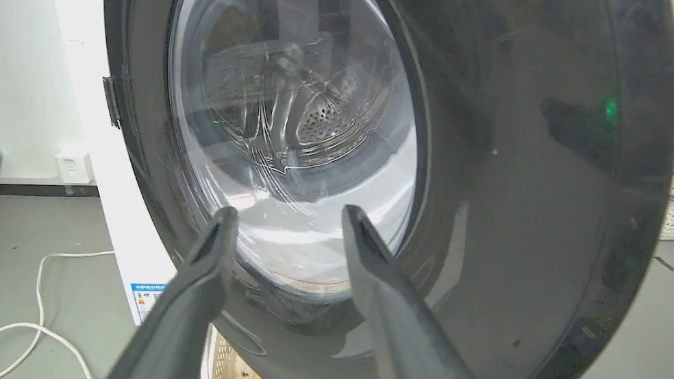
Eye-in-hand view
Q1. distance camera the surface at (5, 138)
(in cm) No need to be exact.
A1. 91 cm.

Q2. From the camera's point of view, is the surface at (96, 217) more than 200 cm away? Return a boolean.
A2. False

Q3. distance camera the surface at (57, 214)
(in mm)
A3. 929 mm.

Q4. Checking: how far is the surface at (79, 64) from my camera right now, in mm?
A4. 380 mm.

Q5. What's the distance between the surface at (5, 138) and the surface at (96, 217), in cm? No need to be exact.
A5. 39 cm.

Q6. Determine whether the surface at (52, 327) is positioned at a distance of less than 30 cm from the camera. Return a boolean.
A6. False

